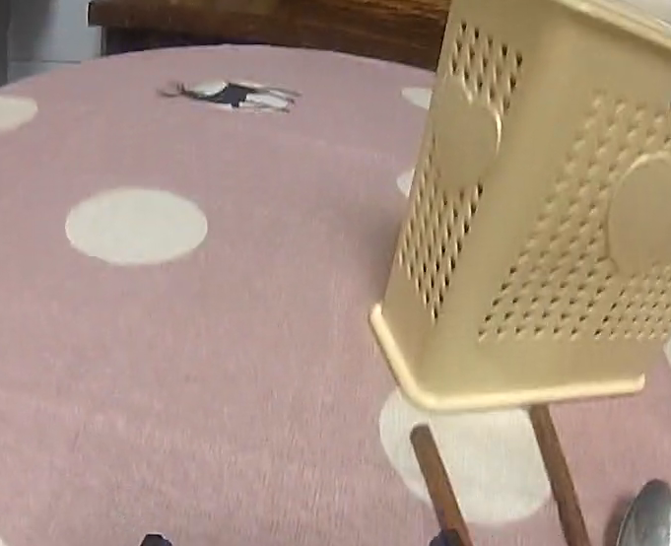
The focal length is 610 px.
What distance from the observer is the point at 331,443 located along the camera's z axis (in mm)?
202

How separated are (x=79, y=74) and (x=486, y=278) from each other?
0.405 m

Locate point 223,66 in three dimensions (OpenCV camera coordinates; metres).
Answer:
(-0.096, -0.187, 0.512)

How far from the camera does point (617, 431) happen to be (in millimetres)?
238

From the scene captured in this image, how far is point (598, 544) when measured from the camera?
0.617ft

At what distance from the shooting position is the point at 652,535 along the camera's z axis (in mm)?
172

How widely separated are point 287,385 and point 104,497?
0.080 m

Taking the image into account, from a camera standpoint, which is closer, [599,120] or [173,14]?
[599,120]

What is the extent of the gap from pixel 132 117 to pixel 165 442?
0.905 ft

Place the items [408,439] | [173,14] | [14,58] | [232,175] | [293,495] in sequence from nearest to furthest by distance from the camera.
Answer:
[293,495], [408,439], [232,175], [173,14], [14,58]

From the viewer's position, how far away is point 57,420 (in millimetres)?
185

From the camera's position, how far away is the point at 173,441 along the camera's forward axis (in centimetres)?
18.9

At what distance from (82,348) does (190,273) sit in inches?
2.53

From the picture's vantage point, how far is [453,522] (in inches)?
7.11

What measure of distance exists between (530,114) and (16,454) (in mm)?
187

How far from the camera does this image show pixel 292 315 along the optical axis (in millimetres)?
253

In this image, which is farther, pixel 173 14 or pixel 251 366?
pixel 173 14

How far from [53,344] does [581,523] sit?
0.207 metres

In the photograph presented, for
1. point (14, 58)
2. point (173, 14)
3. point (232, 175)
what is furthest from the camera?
point (14, 58)

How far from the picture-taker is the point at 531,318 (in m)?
0.208

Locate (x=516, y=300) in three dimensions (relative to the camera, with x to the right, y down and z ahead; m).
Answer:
(0.062, 0.008, 0.201)

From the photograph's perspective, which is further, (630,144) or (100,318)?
(100,318)

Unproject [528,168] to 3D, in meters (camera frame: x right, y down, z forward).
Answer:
(0.054, -0.031, 0.164)
